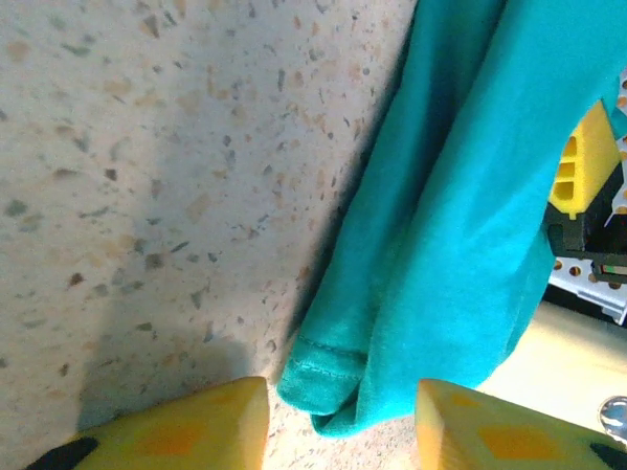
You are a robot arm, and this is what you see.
How far left/right, up/down and in/out from the fingertips is the teal cloth located at column 433, row 283?
A. 1 in left / 1 in up / 1 in forward
B. 1 in right / 1 in up / 1 in forward
-> B.
